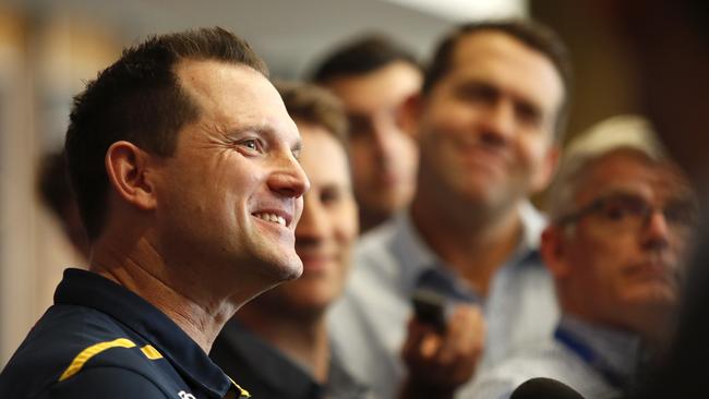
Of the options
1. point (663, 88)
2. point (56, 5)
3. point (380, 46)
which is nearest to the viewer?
point (663, 88)

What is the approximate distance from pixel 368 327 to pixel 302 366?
2.88ft

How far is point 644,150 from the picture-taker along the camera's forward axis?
4.24 m

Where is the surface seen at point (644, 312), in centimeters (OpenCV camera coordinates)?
(50, 19, 403)

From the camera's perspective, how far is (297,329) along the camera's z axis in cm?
448

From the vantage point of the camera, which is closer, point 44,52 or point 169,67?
point 169,67

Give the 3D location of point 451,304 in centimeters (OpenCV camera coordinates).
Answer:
(21, 23, 506)

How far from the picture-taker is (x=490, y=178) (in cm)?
521

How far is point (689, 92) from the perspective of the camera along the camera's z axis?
2.01m

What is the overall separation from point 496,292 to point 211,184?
2.61 meters

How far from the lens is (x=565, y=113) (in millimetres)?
5574

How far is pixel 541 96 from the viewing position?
5.27 meters

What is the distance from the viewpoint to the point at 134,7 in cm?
1182

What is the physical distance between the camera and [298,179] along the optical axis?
9.35 ft

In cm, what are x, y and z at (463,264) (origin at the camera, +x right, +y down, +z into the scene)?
(25, 15, 549)

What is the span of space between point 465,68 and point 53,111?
6.53 m

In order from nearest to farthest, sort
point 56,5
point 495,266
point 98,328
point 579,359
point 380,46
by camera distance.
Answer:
point 98,328 → point 579,359 → point 495,266 → point 380,46 → point 56,5

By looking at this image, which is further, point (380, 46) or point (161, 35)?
point (380, 46)

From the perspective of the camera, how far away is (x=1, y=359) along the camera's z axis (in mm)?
10180

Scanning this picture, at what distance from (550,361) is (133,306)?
48.2 inches

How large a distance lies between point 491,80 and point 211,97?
251cm

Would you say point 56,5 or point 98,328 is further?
point 56,5

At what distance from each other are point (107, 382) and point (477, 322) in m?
2.30
